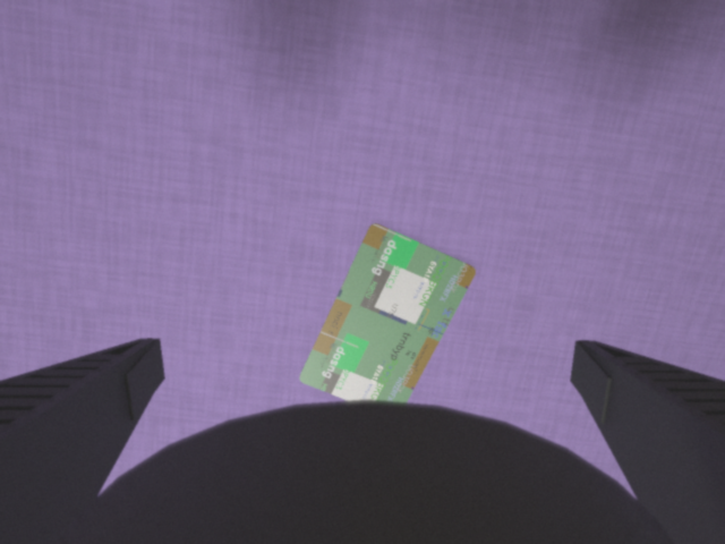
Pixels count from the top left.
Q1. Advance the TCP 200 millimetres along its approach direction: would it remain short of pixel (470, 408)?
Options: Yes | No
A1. No

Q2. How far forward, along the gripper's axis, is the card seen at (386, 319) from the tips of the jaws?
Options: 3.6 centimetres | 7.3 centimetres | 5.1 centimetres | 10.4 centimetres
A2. 10.4 centimetres

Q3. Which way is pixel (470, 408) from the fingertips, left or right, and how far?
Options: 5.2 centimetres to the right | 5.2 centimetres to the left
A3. 5.2 centimetres to the right

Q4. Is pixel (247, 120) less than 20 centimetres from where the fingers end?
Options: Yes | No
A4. Yes

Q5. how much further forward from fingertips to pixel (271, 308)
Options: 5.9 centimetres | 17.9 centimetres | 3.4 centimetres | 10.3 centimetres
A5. 10.3 centimetres

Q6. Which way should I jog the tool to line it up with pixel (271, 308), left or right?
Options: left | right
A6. left

